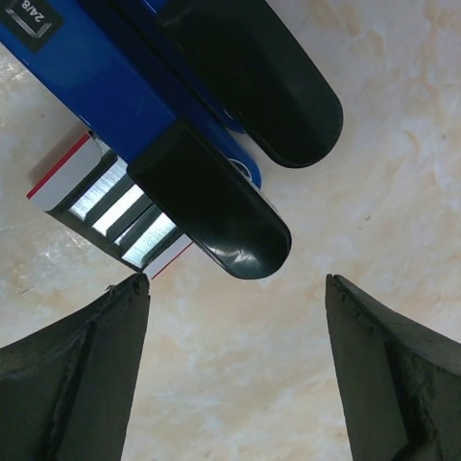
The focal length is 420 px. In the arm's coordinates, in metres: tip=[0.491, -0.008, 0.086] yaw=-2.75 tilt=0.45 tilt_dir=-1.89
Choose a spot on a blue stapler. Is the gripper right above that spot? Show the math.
Blue stapler: at (151, 77)
Going straight down, the gripper lands at: (235, 284)
Error right in the image: about -0.022 m
Error up in the image: about 0.068 m
Image right, in the arm's axes = (cos(yaw), sin(yaw)) = (cos(-2.75), sin(-2.75)) = (-0.924, -0.382)
Image up, in the arm's axes = (-sin(yaw), cos(yaw)) = (0.382, -0.924)
Move = error right * image right + error up * image up = -0.022 * (-0.924, -0.382) + 0.068 * (0.382, -0.924) = (0.046, -0.054) m
Target = tip + move = (0.491, -0.008) + (0.046, -0.054) = (0.537, -0.062) m
Length of the move = sqrt(0.046^2 + (-0.054)^2) = 0.071 m
Lined up (within 0.02 m)? 0.071 >= 0.02, so no
